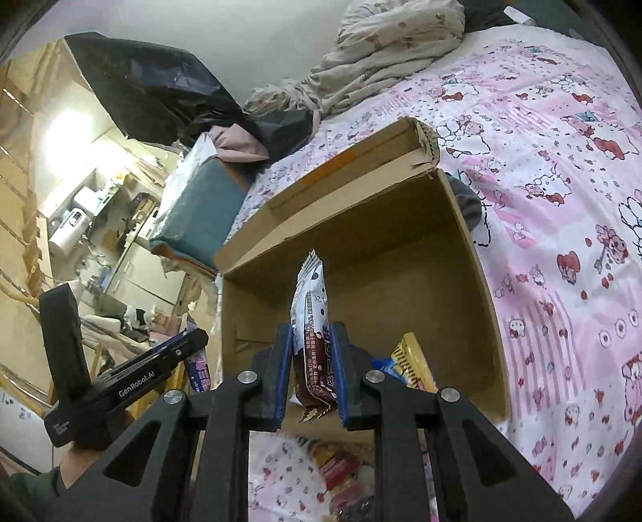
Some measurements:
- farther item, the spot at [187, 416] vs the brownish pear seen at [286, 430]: Not in frame
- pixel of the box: [395, 281]
